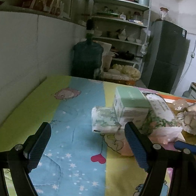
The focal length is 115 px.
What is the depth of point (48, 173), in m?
0.14
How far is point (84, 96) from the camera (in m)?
0.36
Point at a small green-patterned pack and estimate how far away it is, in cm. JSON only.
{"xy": [103, 120], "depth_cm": 23.5}
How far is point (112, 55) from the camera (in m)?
1.35
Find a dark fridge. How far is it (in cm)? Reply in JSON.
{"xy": [166, 59], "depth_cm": 158.1}
